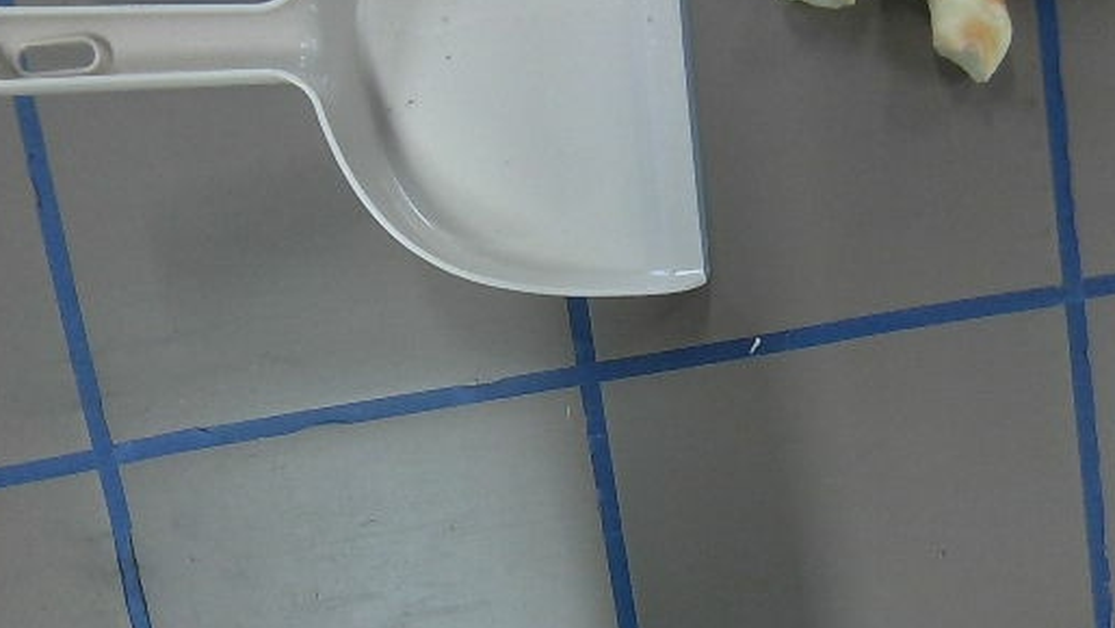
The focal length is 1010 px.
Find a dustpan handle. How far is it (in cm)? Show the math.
Position in the image: (237, 44)
Endpoints: (134, 7), (135, 87)
Size in pixels = √((135 − 134)² + (87 − 7)²) = 80 px
Real size ≈ 3.1 cm
Distance from the camera = focal length × real size ÷ size in pixels = 1010 × 3.1 ÷ 80 = 39.1 cm
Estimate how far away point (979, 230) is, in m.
0.49
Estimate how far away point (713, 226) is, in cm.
48.4
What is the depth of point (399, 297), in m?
0.48
